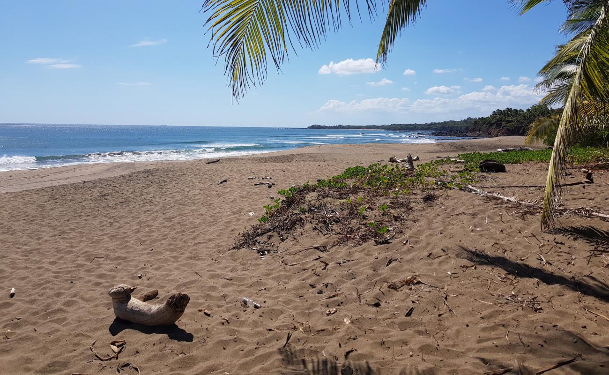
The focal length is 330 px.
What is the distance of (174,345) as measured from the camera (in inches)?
123

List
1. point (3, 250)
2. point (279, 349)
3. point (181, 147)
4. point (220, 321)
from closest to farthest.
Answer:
point (279, 349)
point (220, 321)
point (3, 250)
point (181, 147)

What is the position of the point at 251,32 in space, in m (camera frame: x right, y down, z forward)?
(-0.40, -1.18, 2.51)

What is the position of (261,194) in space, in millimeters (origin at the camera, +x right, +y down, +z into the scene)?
(-1189, 186, 9055)

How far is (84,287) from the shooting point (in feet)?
14.7

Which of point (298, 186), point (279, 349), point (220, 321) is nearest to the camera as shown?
point (279, 349)

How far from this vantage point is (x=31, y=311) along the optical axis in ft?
12.8

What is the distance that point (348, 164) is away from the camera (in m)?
14.5

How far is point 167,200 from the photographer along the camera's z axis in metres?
9.21

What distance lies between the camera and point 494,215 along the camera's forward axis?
17.6 feet

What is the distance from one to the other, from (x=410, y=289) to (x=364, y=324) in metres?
0.81

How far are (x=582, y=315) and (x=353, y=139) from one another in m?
58.5

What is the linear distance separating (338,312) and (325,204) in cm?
303

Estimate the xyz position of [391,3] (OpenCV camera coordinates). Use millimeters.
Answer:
(849, -1801, 3225)

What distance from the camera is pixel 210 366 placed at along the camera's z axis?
9.27 ft

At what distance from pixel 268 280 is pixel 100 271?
270cm

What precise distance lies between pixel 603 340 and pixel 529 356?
24.0 inches

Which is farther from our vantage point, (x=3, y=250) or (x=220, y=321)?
(x=3, y=250)

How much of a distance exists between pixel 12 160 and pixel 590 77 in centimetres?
3206

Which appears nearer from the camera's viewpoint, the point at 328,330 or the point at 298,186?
the point at 328,330

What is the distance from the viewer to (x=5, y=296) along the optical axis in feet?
14.0

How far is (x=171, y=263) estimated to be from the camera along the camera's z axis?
5176 millimetres
